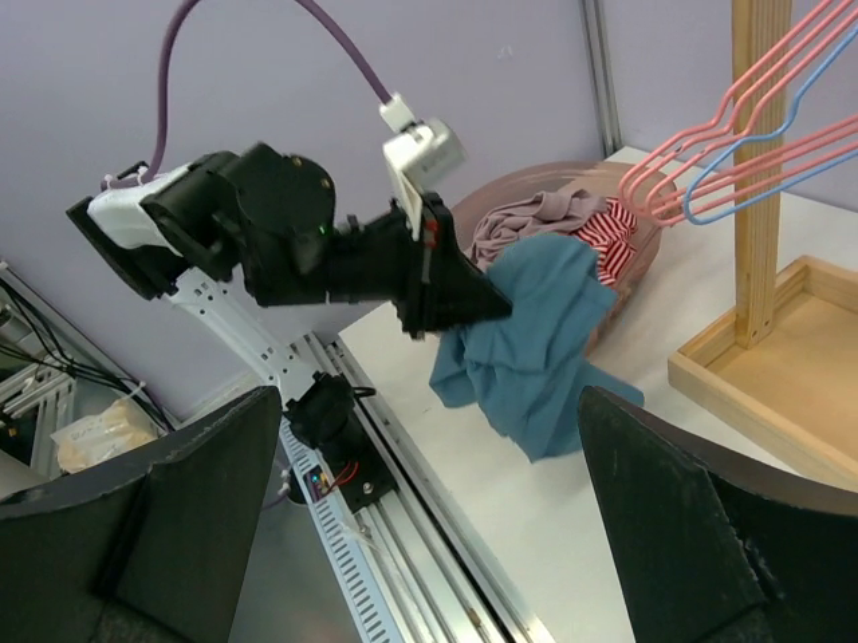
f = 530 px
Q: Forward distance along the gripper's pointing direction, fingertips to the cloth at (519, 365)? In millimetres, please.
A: approximately 171 mm
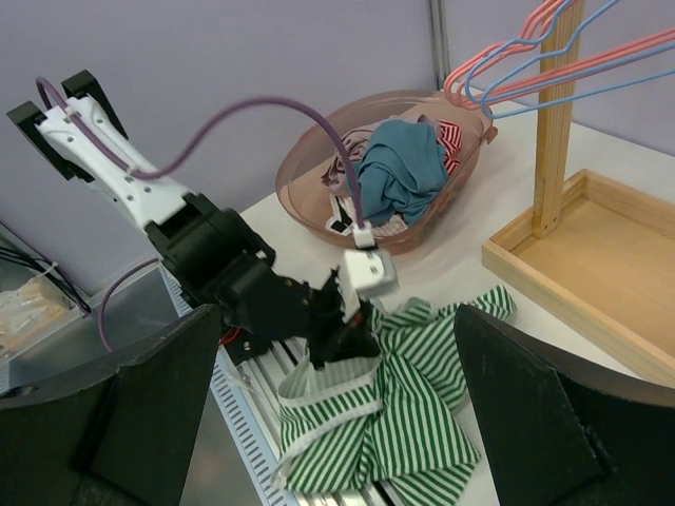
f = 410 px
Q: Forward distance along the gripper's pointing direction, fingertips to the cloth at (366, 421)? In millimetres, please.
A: approximately 93 mm
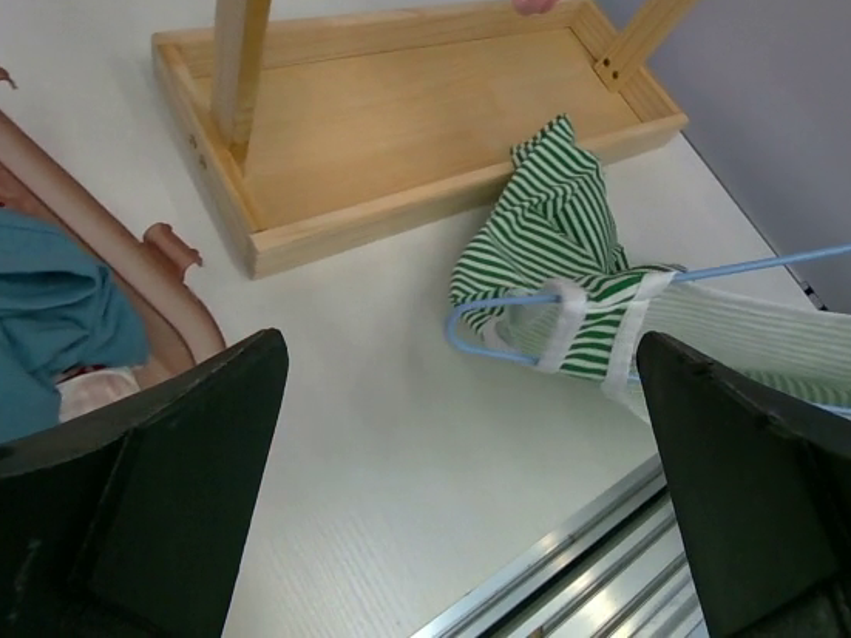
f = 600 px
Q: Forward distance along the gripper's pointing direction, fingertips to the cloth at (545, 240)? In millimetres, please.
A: approximately 322 mm
